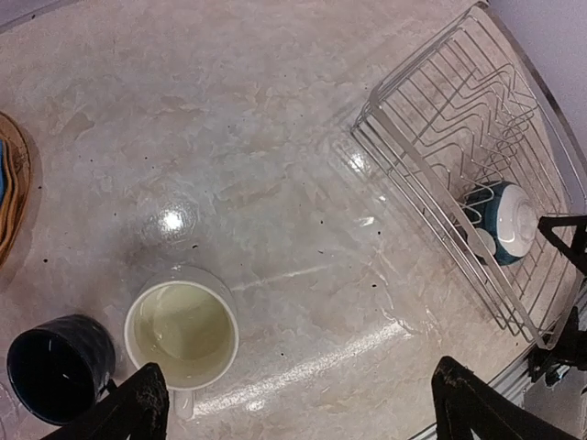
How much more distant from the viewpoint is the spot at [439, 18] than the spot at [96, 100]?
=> 149 mm.
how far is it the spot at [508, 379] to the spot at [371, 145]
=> 453 mm.
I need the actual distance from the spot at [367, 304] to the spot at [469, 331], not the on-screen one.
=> 182 mm.
